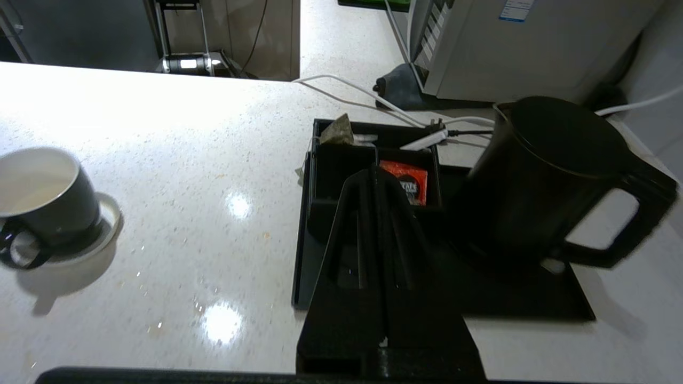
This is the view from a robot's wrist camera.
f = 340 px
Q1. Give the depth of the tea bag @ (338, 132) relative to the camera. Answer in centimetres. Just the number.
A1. 42.5

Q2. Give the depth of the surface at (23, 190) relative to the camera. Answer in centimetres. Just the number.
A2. 36.0

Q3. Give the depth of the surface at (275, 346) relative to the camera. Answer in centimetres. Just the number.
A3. 34.3

